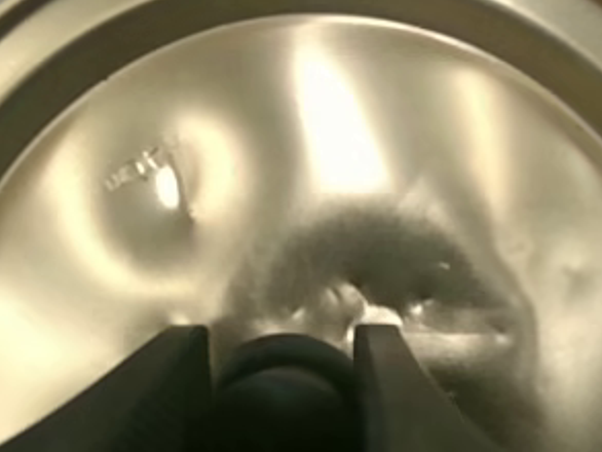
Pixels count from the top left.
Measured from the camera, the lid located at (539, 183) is 134 millimeters away.
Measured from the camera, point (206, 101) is 142 millimeters away.
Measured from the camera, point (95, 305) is 147 millimeters away.
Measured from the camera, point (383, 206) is 137 millimeters away.
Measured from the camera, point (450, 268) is 136 millimeters away.
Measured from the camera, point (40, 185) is 149 millimeters away.
